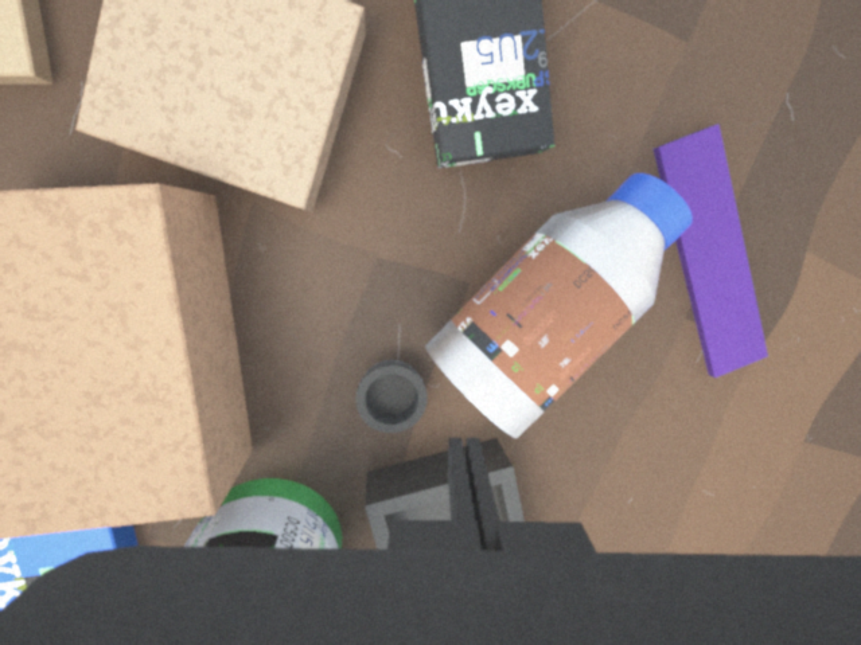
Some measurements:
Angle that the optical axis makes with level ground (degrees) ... 77
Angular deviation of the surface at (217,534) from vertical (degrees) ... 0
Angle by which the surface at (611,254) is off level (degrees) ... 19
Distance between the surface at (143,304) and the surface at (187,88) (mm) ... 77
